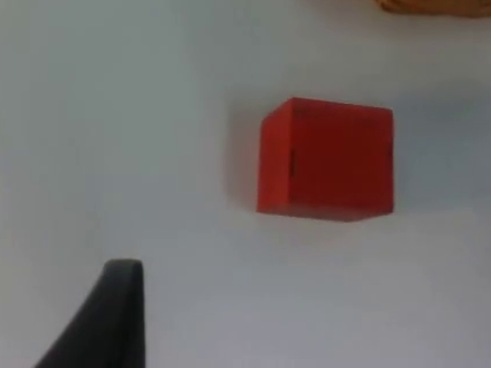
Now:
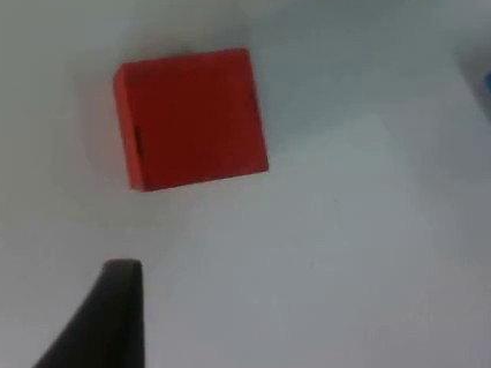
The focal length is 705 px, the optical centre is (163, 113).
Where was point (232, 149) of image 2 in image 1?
[367, 187]
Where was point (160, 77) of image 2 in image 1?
[320, 114]
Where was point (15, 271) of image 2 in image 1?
[146, 256]
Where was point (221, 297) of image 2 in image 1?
[315, 330]
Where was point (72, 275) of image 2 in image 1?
[192, 273]
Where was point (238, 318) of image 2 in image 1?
[325, 354]
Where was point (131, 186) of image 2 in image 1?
[258, 208]
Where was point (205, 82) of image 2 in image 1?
[355, 127]
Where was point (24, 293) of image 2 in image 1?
[149, 277]
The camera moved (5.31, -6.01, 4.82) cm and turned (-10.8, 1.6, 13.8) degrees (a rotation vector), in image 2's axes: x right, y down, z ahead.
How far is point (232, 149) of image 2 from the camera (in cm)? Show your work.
Same point in image 1: (367, 187)
Lens distortion: small
With the camera's turn undone = (367, 187) rotated by (10.8, -1.6, -13.8) degrees = (343, 7)
Parallax in y = 7 - 149 = -142 px
Pixels from centre = 7 - 113 = -106 px
Depth = (focal length · move down - pixels from centre · move ahead) / parallax = (705 · (-6.01) - (-106) · 4.82) / (-142) = (-4237.05 - (-510.92)) / (-142) = -3726.13 / (-142) = 26.2 cm
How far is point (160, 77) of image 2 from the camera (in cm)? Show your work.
Same point in image 1: (320, 114)
Lens distortion: small
With the camera's turn undone = (320, 114) rotated by (10.8, -1.6, -13.8) degrees = (282, -55)
Parallax in y = -55 - 77 = -132 px
Pixels from centre = -55 - 113 = -168 px
Depth = (focal length · move down - pixels from centre · move ahead) / parallax = (705 · (-6.01) - (-168) · 4.82) / (-132) = (-4237.05 - (-809.76)) / (-132) = -3427.29 / (-132) = 26.0 cm
